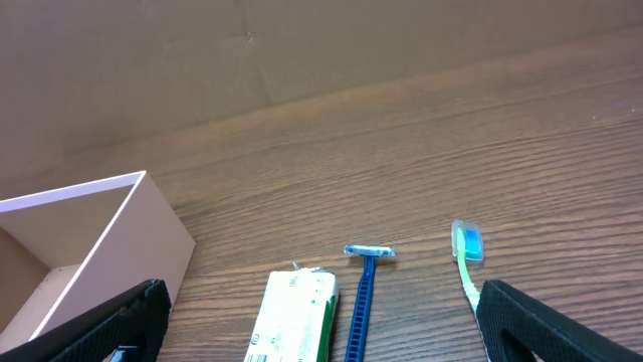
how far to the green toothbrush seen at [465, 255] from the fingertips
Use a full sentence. The straight-line distance between the gripper tips and the green toothbrush seen at [465, 255] is 21.2 centimetres.
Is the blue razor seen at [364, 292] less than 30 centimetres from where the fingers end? yes
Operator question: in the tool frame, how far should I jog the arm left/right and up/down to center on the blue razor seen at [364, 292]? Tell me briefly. The gripper should go 3.6 centimetres right and 11.8 centimetres down.
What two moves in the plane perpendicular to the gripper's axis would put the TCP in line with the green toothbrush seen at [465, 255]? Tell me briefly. You'd move 12.0 centimetres right and 9.7 centimetres down.
